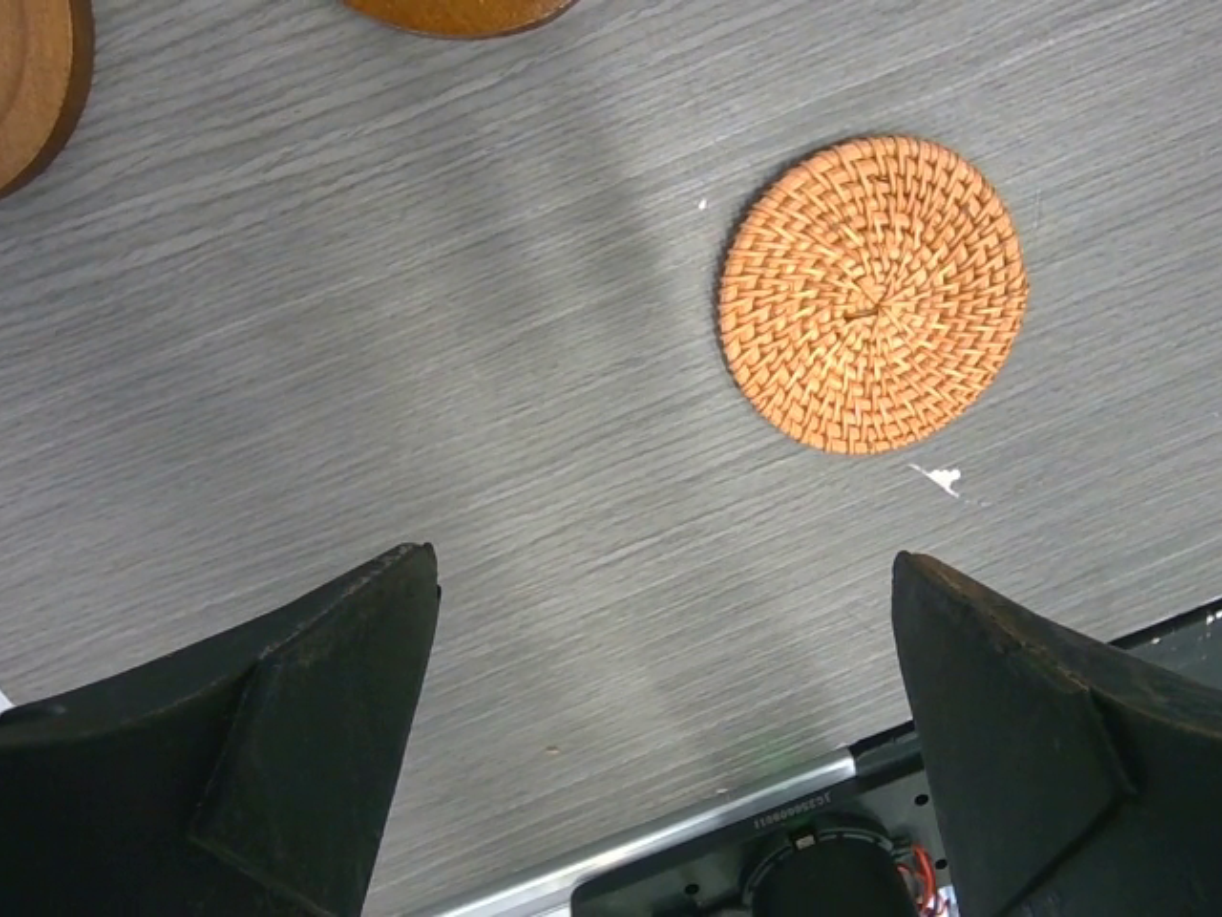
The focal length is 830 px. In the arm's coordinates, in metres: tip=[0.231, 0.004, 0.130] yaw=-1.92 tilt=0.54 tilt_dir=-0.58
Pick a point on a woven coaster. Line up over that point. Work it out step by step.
Woven coaster: at (875, 295)
Going straight down, the gripper lands at: (616, 391)
Offset right in the picture ≈ 0.081 m
Offset up in the picture ≈ 0.029 m
Picture right, in the arm's axes = (cos(yaw), sin(yaw)) = (cos(-1.92), sin(-1.92)) = (-0.342, -0.940)
Picture up, in the arm's axes = (-sin(yaw), cos(yaw)) = (0.940, -0.342)
Move = offset right * picture right + offset up * picture up = 0.081 * (-0.342, -0.940) + 0.029 * (0.940, -0.342) = (0.000, -0.086) m
Target = tip + move = (0.231, 0.004) + (0.000, -0.086) = (0.231, -0.082) m
Distance to move = sqrt(0.000^2 + (-0.086)^2) = 0.086 m
Lined up before the move (within 0.02 m)? 0.086 >= 0.02, so no
